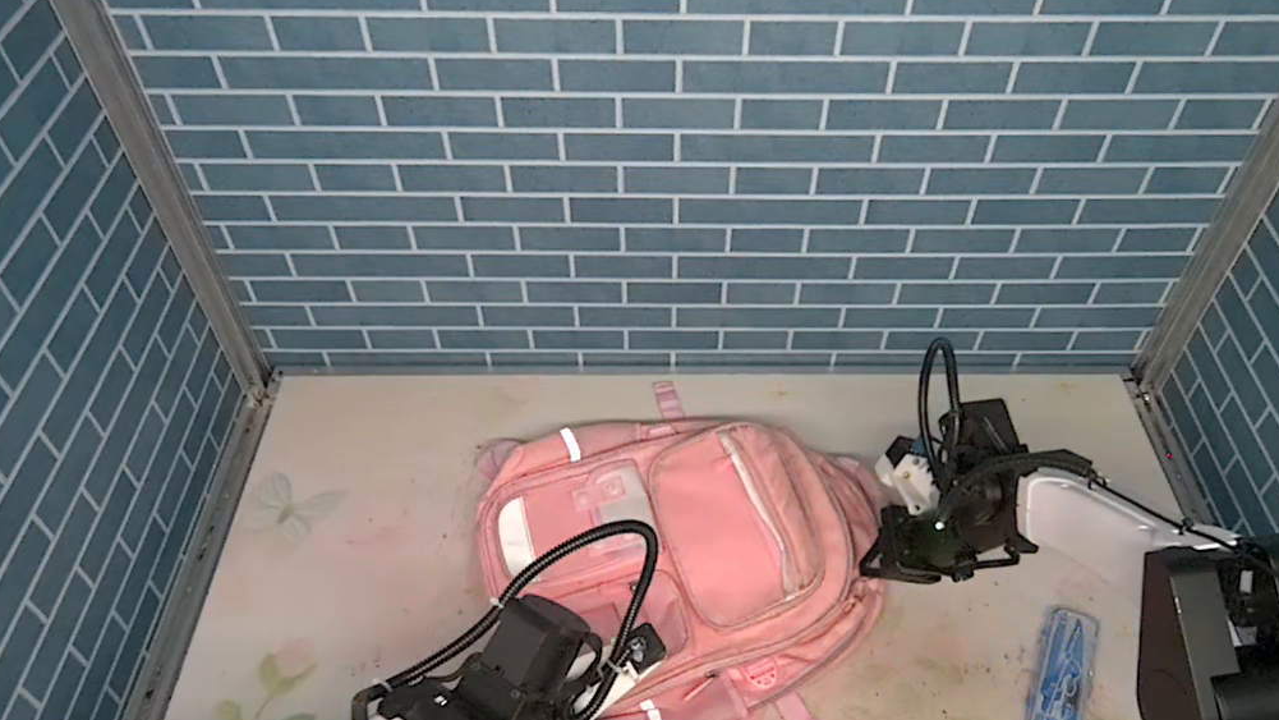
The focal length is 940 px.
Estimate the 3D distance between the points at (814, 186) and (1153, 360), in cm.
53.8
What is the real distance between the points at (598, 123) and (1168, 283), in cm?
73.5
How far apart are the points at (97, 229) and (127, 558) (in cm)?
33.7
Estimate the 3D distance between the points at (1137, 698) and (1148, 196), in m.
0.71
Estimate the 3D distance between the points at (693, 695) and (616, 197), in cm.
55.5
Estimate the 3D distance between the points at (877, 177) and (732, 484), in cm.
38.4
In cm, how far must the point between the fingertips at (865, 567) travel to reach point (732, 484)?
16.5
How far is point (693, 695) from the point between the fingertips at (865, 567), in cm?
23.4
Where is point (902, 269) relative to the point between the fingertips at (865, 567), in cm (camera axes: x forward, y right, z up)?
15.6, 7.8, 34.5
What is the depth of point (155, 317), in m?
1.05
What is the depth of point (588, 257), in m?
1.14
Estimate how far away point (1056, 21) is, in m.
0.92
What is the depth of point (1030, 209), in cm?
108.4
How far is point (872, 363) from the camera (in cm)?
127.2
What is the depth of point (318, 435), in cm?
117.3
